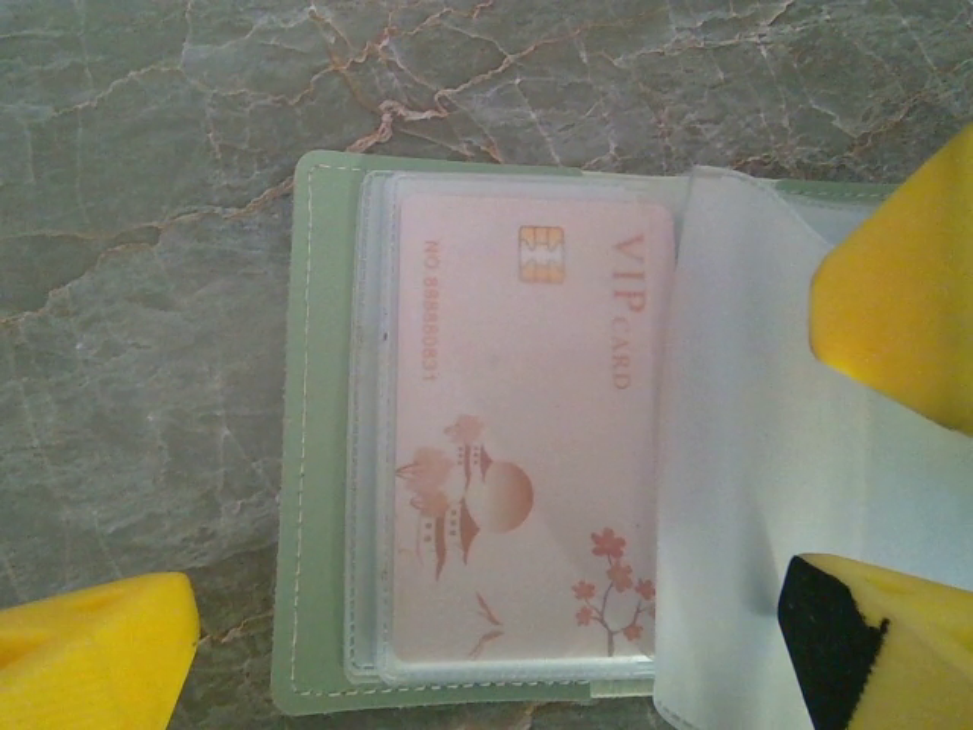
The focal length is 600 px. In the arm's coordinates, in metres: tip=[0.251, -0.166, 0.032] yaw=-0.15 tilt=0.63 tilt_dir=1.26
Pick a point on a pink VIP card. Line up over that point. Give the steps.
Pink VIP card: at (517, 458)
Where the gripper would land: (479, 572)
Error right in the picture ≈ 0.007 m
Error up in the picture ≈ 0.020 m
Picture right, in the arm's axes = (cos(yaw), sin(yaw)) = (cos(-0.15), sin(-0.15)) = (0.989, -0.149)
Picture up, in the arm's axes = (-sin(yaw), cos(yaw)) = (0.149, 0.989)
Move = error right · picture right + error up · picture up = 0.007 · (0.989, -0.149) + 0.020 · (0.149, 0.989) = (0.010, 0.019) m
Goal = tip + move = (0.251, -0.166) + (0.010, 0.019) = (0.261, -0.147) m
Distance to move = √(0.010² + 0.019²) = 0.021 m
Lined up before the move (within 0.02 m)? 0.021 ≥ 0.02, so no
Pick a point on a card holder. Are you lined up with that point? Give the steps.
Card holder: at (327, 458)
Where the gripper would land: (479, 572)
Error right in the picture ≈ -0.027 m
Error up in the picture ≈ 0.020 m
Picture right, in the arm's axes = (cos(yaw), sin(yaw)) = (cos(-0.15), sin(-0.15)) = (0.989, -0.149)
Picture up, in the arm's axes = (-sin(yaw), cos(yaw)) = (0.149, 0.989)
Move = error right · picture right + error up · picture up = -0.027 · (0.989, -0.149) + 0.020 · (0.149, 0.989) = (-0.024, 0.024) m
Goal = tip + move = (0.251, -0.166) + (-0.024, 0.024) = (0.227, -0.142) m
Distance to move = √((-0.024)² + 0.024²) = 0.034 m
Lined up (within 0.02 m)? 0.034 ≥ 0.02, so no
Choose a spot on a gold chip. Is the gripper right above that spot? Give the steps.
Gold chip: at (535, 253)
Where the gripper would land: (479, 572)
Error right in the picture ≈ 0.012 m
Error up in the picture ≈ 0.059 m
Picture right, in the arm's axes = (cos(yaw), sin(yaw)) = (cos(-0.15), sin(-0.15)) = (0.989, -0.149)
Picture up, in the arm's axes = (-sin(yaw), cos(yaw)) = (0.149, 0.989)
Move = error right · picture right + error up · picture up = 0.012 · (0.989, -0.149) + 0.059 · (0.149, 0.989) = (0.021, 0.057) m
Goal = tip + move = (0.251, -0.166) + (0.021, 0.057) = (0.272, -0.109) m
Distance to move = √(0.021² + 0.057²) = 0.061 m
Lined up (within 0.02 m)? 0.061 ≥ 0.02, so no
